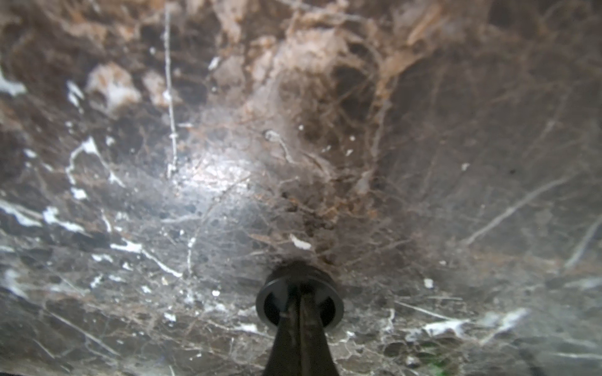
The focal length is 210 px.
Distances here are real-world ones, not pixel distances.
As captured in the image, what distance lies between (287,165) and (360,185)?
2.6cm

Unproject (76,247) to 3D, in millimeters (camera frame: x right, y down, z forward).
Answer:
(-98, 25, 92)

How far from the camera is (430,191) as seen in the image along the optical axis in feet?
0.236

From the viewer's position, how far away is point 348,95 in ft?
0.199

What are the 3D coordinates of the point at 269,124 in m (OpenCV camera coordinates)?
(-0.009, -0.018, 0.065)

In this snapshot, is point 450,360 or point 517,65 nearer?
point 517,65

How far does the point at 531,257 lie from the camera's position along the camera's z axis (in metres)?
0.081

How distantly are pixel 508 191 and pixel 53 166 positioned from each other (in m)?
0.158

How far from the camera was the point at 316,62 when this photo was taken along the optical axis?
58 mm

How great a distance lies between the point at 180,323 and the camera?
0.111m

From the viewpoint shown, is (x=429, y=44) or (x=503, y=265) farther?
(x=503, y=265)

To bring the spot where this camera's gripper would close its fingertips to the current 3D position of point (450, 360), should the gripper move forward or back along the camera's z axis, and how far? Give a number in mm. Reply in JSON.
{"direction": "forward", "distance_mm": 17}

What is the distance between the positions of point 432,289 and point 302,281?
5.7cm

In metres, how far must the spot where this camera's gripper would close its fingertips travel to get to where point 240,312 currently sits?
0.033

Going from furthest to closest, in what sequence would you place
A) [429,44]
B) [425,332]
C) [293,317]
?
[425,332] > [293,317] > [429,44]

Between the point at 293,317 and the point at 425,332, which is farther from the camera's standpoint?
the point at 425,332

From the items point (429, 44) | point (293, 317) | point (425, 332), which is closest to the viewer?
point (429, 44)

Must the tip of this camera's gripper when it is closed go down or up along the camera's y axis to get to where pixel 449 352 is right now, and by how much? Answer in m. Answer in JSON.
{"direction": "down", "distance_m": 0.030}

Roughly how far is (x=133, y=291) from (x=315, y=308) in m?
0.089

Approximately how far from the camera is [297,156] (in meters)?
0.069

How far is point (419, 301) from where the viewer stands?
0.095 metres

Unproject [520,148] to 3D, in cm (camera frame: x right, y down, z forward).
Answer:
(6.8, -1.1, 6.4)

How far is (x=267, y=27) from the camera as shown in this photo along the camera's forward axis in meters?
0.055

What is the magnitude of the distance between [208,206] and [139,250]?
0.135 ft

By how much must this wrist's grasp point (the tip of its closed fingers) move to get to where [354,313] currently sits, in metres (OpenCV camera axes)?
(0.025, 0.006, 0.005)

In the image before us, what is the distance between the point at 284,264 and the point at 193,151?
0.054 metres

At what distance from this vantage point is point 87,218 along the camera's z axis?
84 mm
